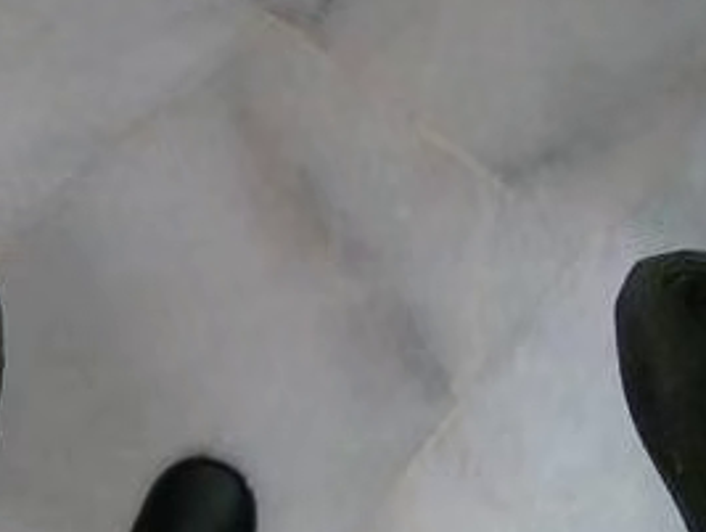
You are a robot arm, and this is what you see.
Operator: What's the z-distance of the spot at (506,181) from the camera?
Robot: 69.8 centimetres
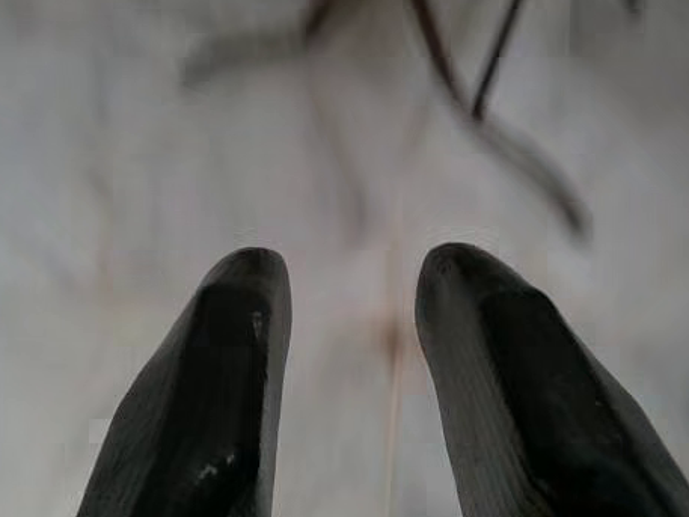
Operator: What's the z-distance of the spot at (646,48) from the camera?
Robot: 101.3 centimetres
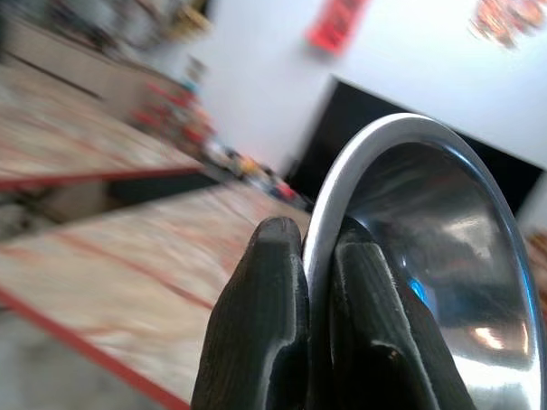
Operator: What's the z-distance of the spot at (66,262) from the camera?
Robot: 44.0 centimetres
